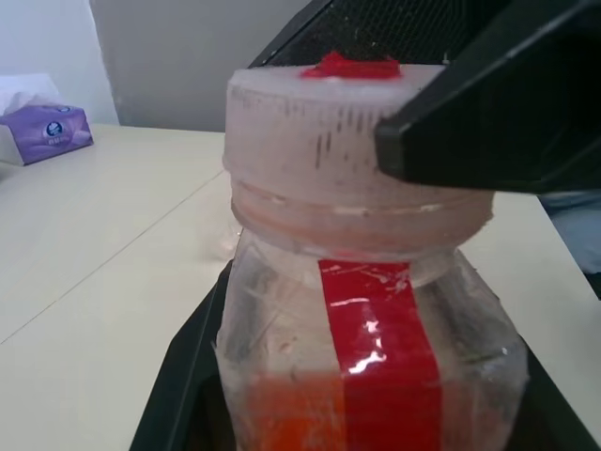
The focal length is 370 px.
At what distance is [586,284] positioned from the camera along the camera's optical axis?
27.8 cm

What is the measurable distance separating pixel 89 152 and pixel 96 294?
1.266 feet

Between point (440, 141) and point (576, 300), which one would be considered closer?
point (440, 141)

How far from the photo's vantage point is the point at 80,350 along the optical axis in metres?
0.233

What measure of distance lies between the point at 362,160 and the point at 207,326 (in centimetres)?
3.9

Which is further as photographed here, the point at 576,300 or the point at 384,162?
the point at 576,300

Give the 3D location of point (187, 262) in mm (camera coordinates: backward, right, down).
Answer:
(-312, -96, 30)

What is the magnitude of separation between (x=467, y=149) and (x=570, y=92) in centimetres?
1.4

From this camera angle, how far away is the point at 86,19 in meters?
0.702

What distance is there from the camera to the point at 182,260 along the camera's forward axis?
1.034ft

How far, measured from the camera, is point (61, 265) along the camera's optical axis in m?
0.315

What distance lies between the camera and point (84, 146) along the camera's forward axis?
600 mm

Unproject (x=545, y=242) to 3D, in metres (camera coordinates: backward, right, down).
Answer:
(-0.329, 0.219, 0.014)

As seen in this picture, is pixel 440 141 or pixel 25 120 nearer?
pixel 440 141

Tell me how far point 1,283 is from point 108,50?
620 millimetres

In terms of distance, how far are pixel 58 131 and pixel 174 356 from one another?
2.064ft

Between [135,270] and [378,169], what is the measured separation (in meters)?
0.290

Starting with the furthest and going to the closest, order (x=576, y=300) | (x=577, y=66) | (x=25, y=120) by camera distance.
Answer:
1. (x=25, y=120)
2. (x=576, y=300)
3. (x=577, y=66)

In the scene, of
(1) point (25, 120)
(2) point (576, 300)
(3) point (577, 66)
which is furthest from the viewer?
(1) point (25, 120)

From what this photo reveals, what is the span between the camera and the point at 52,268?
1.021 ft

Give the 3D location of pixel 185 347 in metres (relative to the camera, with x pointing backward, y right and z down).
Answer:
(-0.063, -0.020, 0.021)

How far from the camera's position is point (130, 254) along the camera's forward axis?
1.066 feet

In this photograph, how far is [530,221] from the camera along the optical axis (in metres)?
0.362
